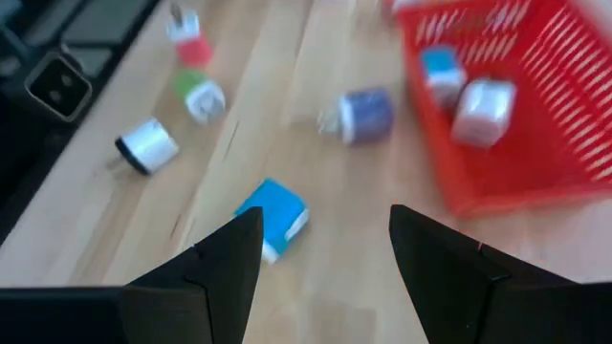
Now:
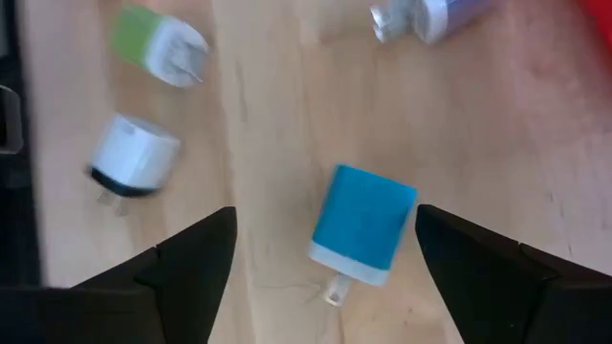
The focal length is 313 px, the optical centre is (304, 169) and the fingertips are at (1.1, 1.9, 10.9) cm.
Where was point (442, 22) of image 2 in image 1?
[350, 131]
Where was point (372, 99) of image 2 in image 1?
[305, 166]
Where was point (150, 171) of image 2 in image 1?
[153, 156]
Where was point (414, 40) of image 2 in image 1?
[340, 143]
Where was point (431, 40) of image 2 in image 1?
[347, 143]
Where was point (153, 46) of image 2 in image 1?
[195, 92]
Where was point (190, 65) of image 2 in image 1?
[210, 111]
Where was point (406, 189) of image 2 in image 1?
[300, 201]
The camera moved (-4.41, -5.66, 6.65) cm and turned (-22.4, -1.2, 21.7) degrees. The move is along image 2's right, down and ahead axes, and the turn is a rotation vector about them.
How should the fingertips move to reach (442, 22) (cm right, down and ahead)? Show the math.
Same point in image 1: (350, 131)
Lens distortion: small
With the camera's turn undone = (350, 131) rotated by (22.4, 1.2, -21.7) degrees = (318, -23)
Parallax in x = 318 - 442 = -124 px
Pixels from centre = 318 - 304 = 14 px
Depth = (focal length * move right - pixels from centre * move ahead) / parallax = (313 * (-4.41) - 14 * 6.65) / (-124) = (-1380.33 - 93.1) / (-124) = -1473.43 / (-124) = 11.9 cm
Right of the camera = (x - centre x) * depth / focal length = (442 - 304) * 11.9 / 313 = 5.2 cm
Down from the camera = (y - centre y) * depth / focal length = (22 - 169) * 11.9 / 313 = -5.6 cm
From the fingertips = (right, down, depth) - fingertips = (5.2, -5.6, 11.9) - (1.1, 1.9, 10.9) = (4.1, -7.5, 1.0) cm
Between the fingers? no
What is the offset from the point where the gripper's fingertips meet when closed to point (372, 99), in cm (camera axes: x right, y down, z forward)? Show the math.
Same point in image 1: (305, 166)
Lens distortion: small
With the camera's turn undone = (305, 166) rotated by (22.4, 1.2, -21.7) degrees = (286, 38)
Parallax in x = 286 - 372 = -86 px
Pixels from centre = 286 - 304 = -18 px
Depth = (focal length * move right - pixels from centre * move ahead) / parallax = (313 * (-4.41) - (-18) * 6.65) / (-86) = (-1380.33 - (-119.7)) / (-86) = -1260.63 / (-86) = 14.7 cm
Right of the camera = (x - centre x) * depth / focal length = (372 - 304) * 14.7 / 313 = 3.2 cm
Down from the camera = (y - centre y) * depth / focal length = (99 - 169) * 14.7 / 313 = -3.3 cm
From the fingertips = (right, down, depth) - fingertips = (3.2, -3.3, 14.7) - (1.1, 1.9, 10.9) = (2.1, -5.2, 3.8) cm
Between the fingers? no
